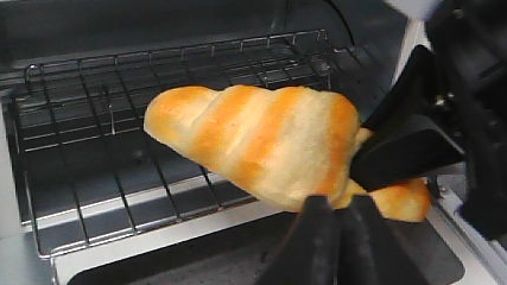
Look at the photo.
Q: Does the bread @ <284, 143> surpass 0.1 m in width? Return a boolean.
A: False
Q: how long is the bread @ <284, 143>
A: 0.09 m.
